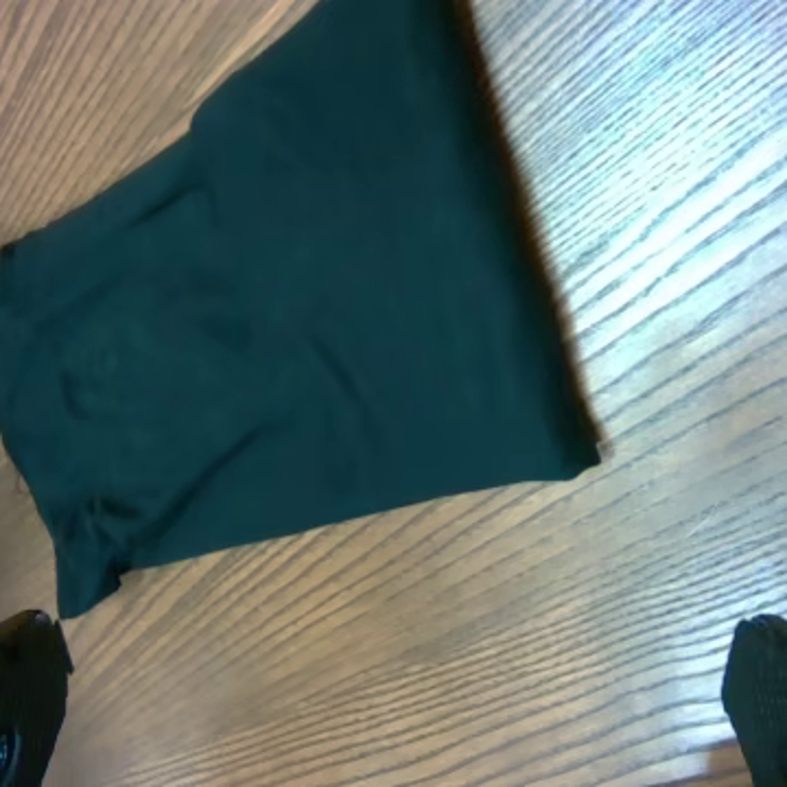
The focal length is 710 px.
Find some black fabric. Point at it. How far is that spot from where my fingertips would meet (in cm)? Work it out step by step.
Where the fingertips would meet: pixel (394, 650), depth ≈ 9.5 cm
Black fabric: pixel (267, 339), depth ≈ 31.9 cm
Forward = object depth − fingertip depth = 31.9 − 9.5 = 22.4 cm
Right of the fingertips ≈ -5.7 cm
Down from the fingertips ≈ -5.7 cm
Distance = √(forward² + right² + down²) = √(22.4² + (-5.7)² + (-5.7)²) = 23.8 cm
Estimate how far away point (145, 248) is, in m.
0.344
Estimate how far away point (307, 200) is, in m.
0.288
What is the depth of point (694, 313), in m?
0.245
